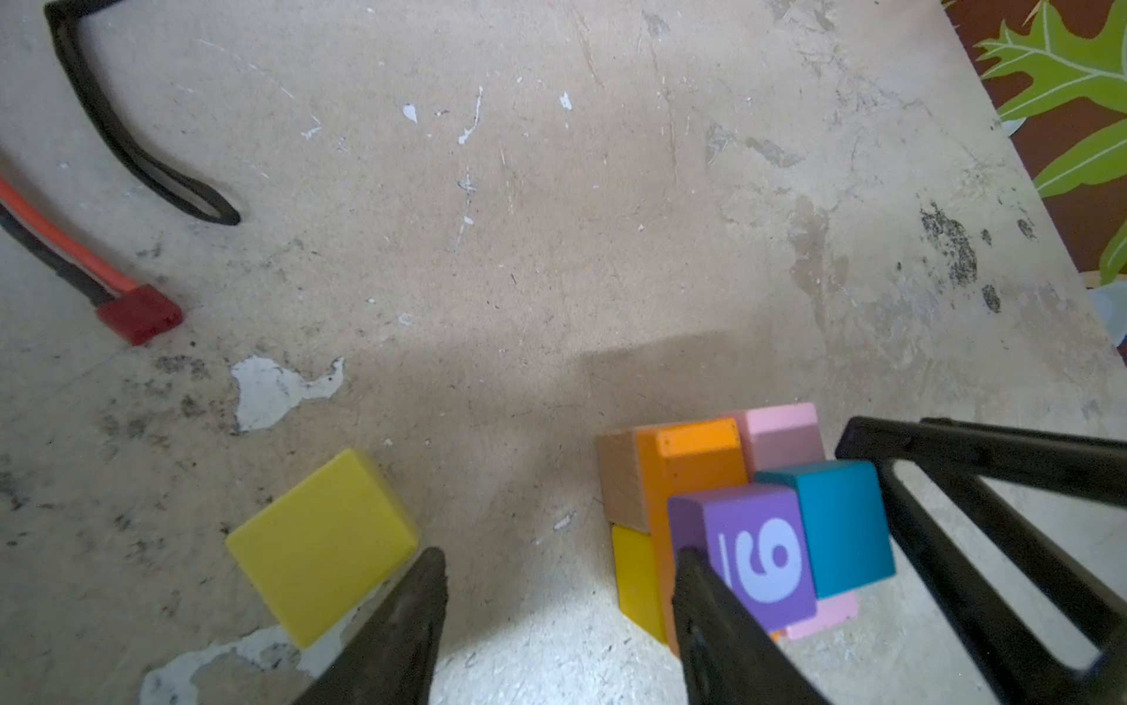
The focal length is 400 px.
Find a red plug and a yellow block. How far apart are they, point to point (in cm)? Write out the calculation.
Red plug: at (142, 314), depth ≈ 10.9 cm
Yellow block: at (334, 537), depth ≈ 9.4 cm
Gap in the image plane ≈ 8.0 cm
Depth gap = 10.9 − 9.4 = 1.5 cm
Straight-line distance = √(gap in the image plane² + depth gap²) = √(8.0² + 1.5²) = 8.1 cm
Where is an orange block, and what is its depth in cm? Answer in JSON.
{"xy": [690, 456], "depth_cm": 11.2}
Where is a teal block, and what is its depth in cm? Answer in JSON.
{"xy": [835, 486], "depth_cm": 10.6}
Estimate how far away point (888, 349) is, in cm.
21.9
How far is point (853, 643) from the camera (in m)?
0.167
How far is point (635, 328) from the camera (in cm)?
16.9
